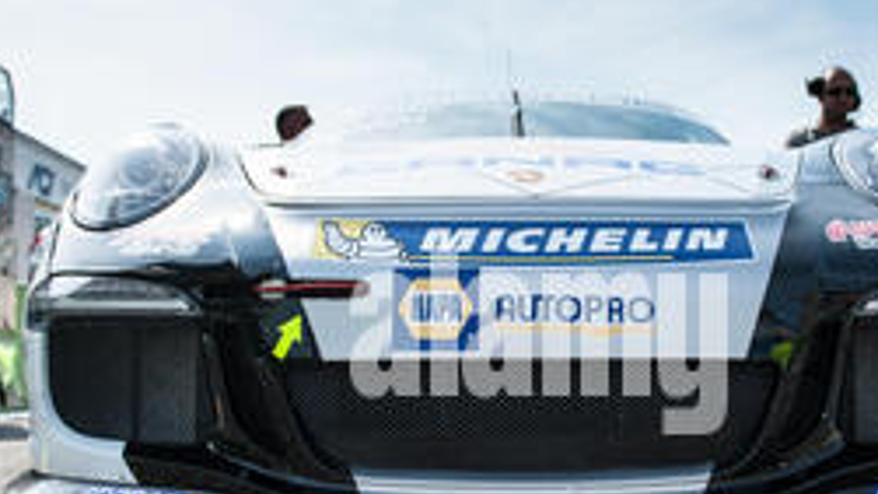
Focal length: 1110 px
Input: Is the sponsor decal at <533, 243> or the car hood at <522, 169> the larger object?
(1) the car hood
(2) the sponsor decal
Output: (1) the car hood
Input: How long is the car grille at <519, 425> from one end to the other?
(1) 6.8 feet
(2) 4.3 feet
(3) 2.7 feet
(4) 1.7 feet
Output: (3) 2.7 feet
Input: What distance is the car grille at <519, 425> from the camera at?
(1) 3.3 feet
(2) 1.7 feet
(3) 12.7 feet
(4) 6.4 feet
Output: (4) 6.4 feet
